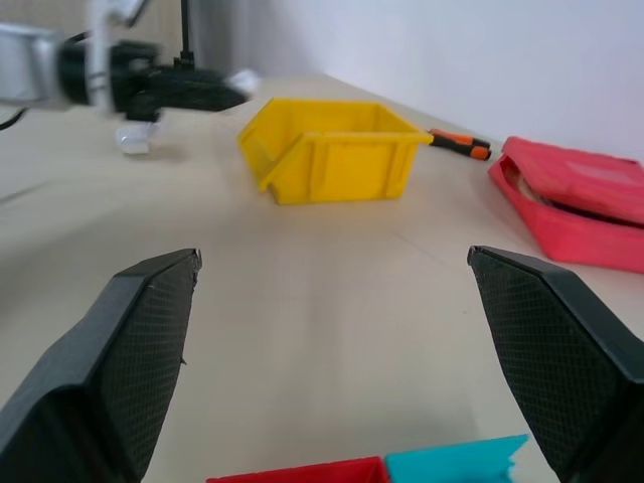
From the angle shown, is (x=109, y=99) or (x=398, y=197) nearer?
(x=109, y=99)

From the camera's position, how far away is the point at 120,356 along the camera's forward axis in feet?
0.199

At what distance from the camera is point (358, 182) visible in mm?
429

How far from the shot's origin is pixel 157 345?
7.4 centimetres

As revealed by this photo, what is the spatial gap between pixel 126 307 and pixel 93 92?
0.981 ft

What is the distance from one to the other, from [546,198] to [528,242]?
1.95 inches

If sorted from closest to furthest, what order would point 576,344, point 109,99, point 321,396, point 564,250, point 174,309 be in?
point 576,344
point 174,309
point 321,396
point 109,99
point 564,250

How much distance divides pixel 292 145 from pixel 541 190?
0.271 m

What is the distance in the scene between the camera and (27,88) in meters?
0.292

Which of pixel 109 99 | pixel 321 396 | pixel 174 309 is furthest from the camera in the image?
pixel 109 99

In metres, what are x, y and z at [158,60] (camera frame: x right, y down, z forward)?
(-0.127, -0.145, 0.316)

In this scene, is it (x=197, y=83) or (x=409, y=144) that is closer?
(x=197, y=83)

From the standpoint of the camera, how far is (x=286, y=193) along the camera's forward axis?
404 millimetres

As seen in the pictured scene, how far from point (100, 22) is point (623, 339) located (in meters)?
0.350

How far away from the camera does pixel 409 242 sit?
391 millimetres

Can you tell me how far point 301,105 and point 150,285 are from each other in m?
0.434

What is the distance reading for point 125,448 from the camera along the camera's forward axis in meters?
0.062

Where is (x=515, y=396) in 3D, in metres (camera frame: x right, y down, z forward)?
(0.041, 0.032, 0.081)

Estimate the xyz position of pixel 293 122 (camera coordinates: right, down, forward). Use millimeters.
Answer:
(-28, -143, 478)

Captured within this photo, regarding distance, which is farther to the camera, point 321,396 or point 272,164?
point 272,164

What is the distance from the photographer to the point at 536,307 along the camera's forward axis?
73 mm

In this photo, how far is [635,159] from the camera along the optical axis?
1.874 ft

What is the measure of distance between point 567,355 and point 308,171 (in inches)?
13.64
